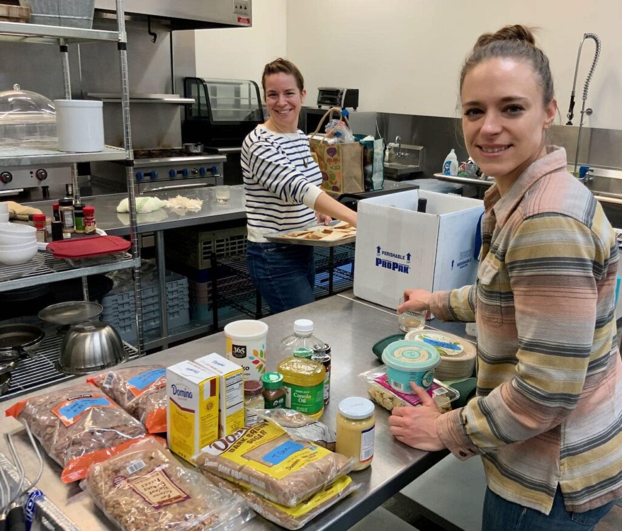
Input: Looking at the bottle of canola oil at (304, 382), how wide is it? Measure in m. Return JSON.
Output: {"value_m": 0.08}
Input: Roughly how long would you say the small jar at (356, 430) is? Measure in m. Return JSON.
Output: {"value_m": 0.14}
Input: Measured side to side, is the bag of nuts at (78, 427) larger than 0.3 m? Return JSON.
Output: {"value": false}
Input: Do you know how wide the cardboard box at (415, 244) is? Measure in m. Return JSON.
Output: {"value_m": 0.29}
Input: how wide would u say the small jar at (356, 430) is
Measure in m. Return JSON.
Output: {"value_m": 0.07}
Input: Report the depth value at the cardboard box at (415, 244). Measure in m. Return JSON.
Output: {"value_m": 2.33}
